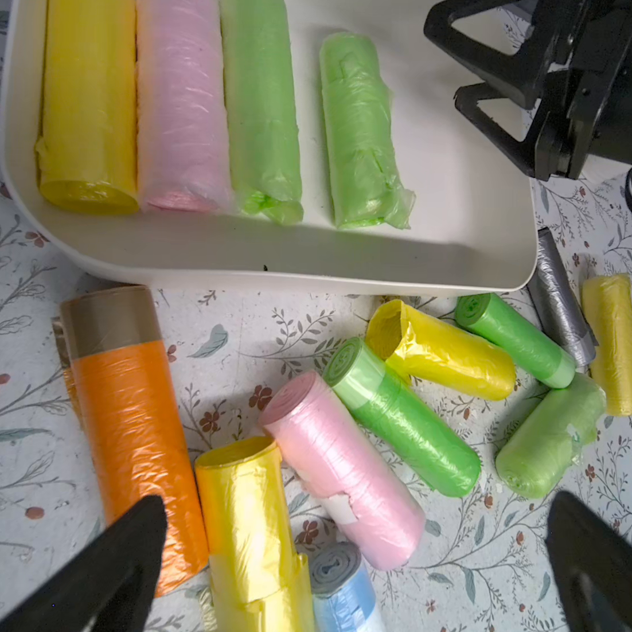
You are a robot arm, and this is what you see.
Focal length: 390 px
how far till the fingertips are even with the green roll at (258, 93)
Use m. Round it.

0.21 m

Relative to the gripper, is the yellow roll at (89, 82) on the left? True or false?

true

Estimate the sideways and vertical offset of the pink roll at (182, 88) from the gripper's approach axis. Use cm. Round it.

left: 10 cm, up: 9 cm

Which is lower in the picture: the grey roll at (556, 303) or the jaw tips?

the jaw tips

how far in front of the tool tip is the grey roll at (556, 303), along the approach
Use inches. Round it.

12 in

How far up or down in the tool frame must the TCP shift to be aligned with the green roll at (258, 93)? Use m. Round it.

up: 0.08 m

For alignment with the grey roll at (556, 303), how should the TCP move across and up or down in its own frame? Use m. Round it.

right: 0.22 m, down: 0.11 m

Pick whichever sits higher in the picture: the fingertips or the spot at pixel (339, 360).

the spot at pixel (339, 360)

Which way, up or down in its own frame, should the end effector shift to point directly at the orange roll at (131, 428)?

down

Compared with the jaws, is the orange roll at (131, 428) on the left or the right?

left

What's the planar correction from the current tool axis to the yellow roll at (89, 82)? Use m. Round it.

left: 0.14 m, up: 0.09 m

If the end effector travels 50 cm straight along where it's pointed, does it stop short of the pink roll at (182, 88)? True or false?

false

